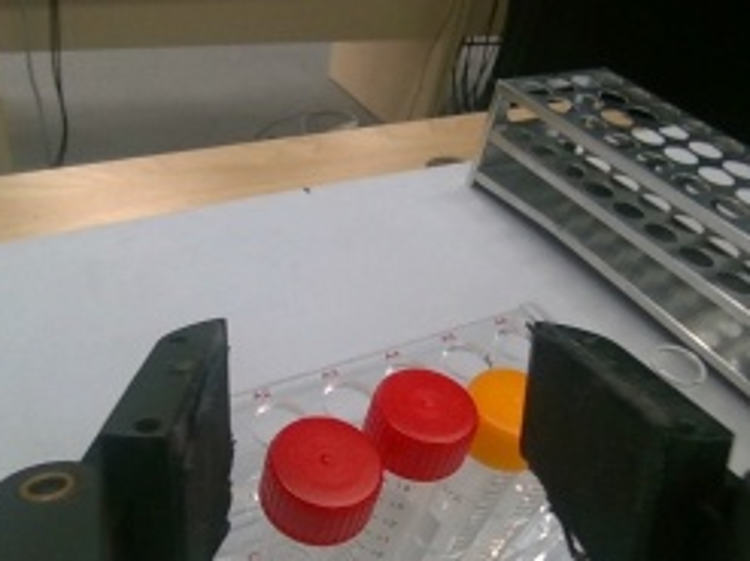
how wide would u say the red cap at column 323, row 474 is
Round it.

About 2 centimetres

